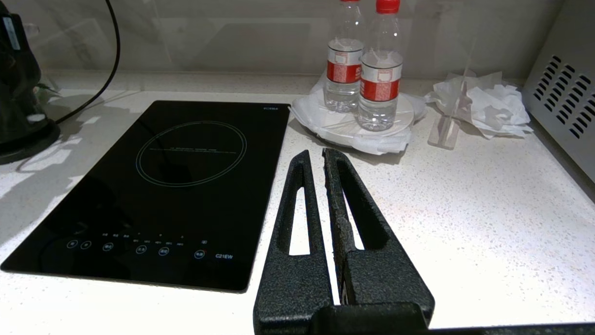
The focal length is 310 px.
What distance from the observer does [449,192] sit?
46.2 centimetres

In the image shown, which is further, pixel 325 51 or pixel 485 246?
pixel 325 51

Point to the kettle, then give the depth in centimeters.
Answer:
(8,85), 49.0 centimeters

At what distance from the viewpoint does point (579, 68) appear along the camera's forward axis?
0.477 metres

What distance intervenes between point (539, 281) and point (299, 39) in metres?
0.561

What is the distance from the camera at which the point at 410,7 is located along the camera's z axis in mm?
587

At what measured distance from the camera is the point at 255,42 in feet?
2.183

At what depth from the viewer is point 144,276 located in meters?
0.363

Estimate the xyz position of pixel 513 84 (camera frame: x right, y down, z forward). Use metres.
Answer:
(0.442, -0.170, 0.639)

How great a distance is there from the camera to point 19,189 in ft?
1.608

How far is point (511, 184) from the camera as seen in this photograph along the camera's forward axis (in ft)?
1.558

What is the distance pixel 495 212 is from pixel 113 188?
0.561 metres

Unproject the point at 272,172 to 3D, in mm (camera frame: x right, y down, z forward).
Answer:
(-41, 9, 499)

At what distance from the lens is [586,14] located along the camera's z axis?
1.535 ft

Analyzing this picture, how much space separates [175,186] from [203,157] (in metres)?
0.076

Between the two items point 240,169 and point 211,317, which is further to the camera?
point 240,169

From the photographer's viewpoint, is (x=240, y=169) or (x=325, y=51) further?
(x=325, y=51)

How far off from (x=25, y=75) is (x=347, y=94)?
531 mm
